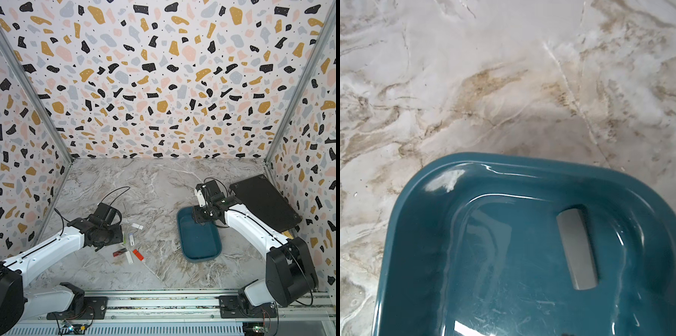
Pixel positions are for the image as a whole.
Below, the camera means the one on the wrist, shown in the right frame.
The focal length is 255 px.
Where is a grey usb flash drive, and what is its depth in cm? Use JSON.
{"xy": [577, 248], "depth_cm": 18.3}
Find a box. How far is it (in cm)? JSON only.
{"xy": [501, 274], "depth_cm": 19.9}
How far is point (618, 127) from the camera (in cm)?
18.8
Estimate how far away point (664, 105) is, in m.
0.18
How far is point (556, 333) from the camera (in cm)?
19.0
